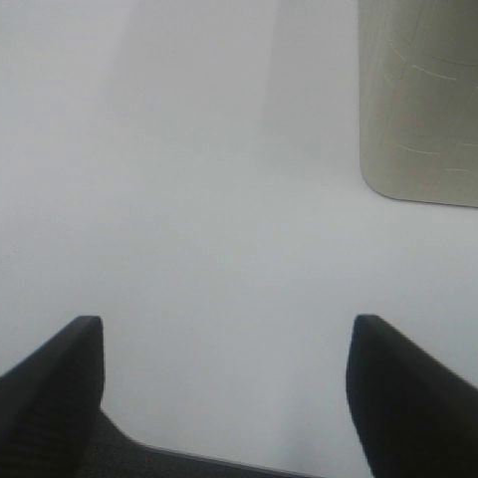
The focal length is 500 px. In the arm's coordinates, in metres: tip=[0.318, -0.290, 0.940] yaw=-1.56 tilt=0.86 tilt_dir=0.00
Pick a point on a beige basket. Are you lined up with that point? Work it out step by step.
Beige basket: at (454, 99)
Spot straight below the gripper: (215, 436)
Offset right in the image: about 0.140 m
Offset up in the image: about 0.173 m
Image right, in the arm's axes = (cos(yaw), sin(yaw)) = (cos(-1.56), sin(-1.56)) = (0.011, -1.000)
Image up, in the arm's axes = (-sin(yaw), cos(yaw)) = (1.000, 0.011)
Move = offset right * image right + offset up * image up = 0.140 * (0.011, -1.000) + 0.173 * (1.000, 0.011) = (0.175, -0.138) m
New position = tip + move = (0.318, -0.290) + (0.175, -0.138) = (0.493, -0.428) m
Distance to move = sqrt(0.175^2 + (-0.138)^2) = 0.223 m
Lined up (within 0.02 m)? 0.223 >= 0.02, so no
